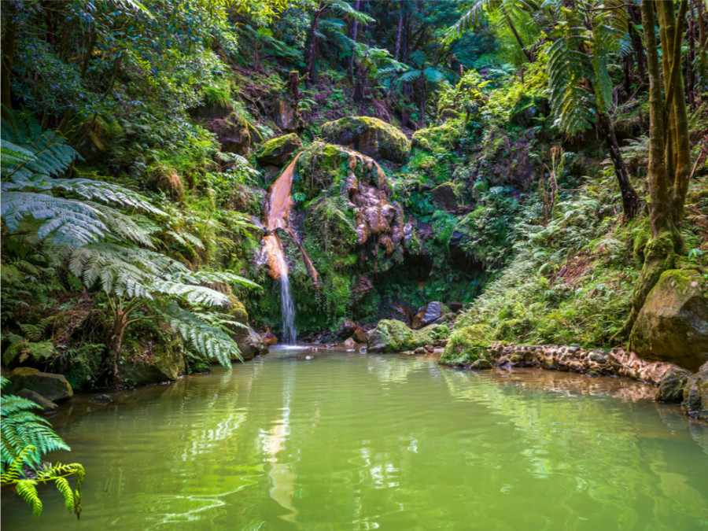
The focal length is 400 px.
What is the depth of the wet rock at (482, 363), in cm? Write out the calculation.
Edge pixels: (470, 366), (492, 366)
Real size ~ 38.1 cm
Size in the image = 492 - 470 = 22 px
Distance from the camera = focal length * real size / size in the image = 400 * 38.1 / 22 = 692.7 cm
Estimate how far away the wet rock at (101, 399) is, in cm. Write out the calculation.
Edge pixels: (92, 399), (113, 400)
Real size ~ 23.9 cm
Size in the image = sqrt((113 - 92)**2 + (400 - 399)**2) = 21 px
Distance from the camera = focal length * real size / size in the image = 400 * 23.9 / 21 = 455.2 cm
